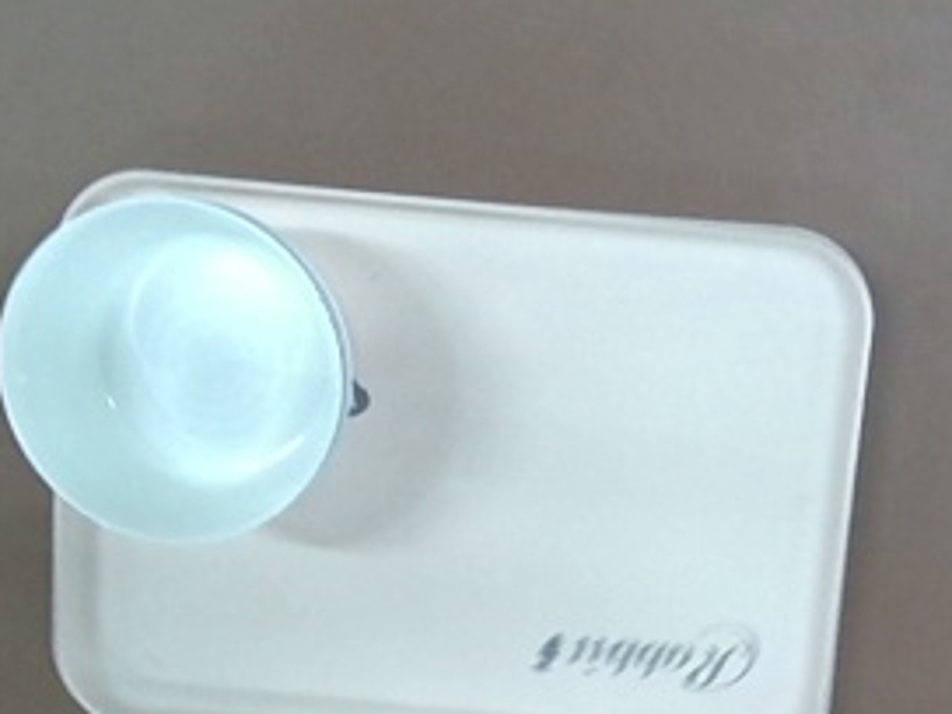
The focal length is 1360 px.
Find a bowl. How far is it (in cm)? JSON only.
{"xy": [173, 358], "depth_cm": 50.4}
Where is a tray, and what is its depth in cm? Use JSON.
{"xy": [586, 512], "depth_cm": 53.3}
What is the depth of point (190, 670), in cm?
54.8
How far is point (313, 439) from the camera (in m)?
0.484
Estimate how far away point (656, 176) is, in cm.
50.7
